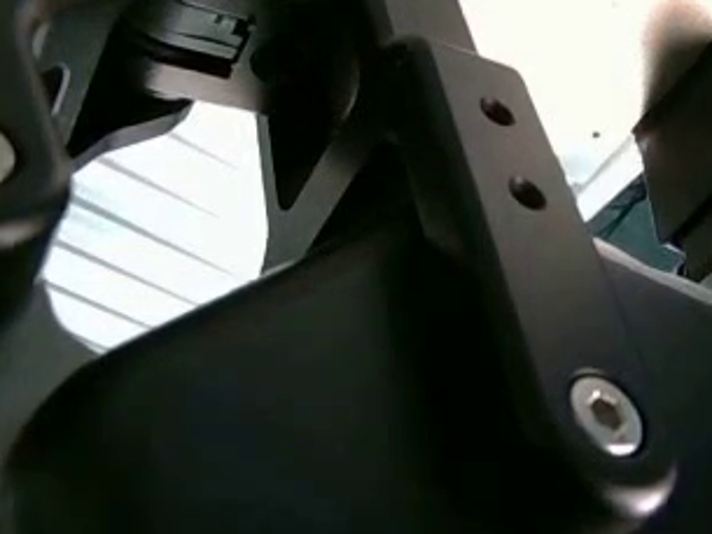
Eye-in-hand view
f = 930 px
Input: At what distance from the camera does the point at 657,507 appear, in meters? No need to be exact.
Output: Approximately 0.07 m.
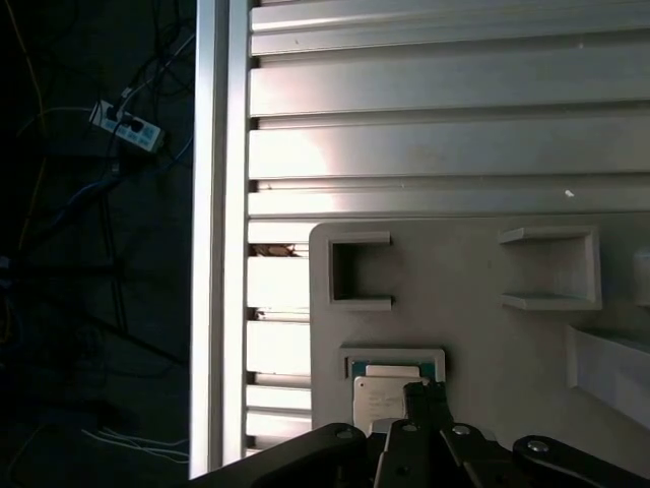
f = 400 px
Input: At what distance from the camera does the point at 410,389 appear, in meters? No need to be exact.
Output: Approximately 0.14 m.
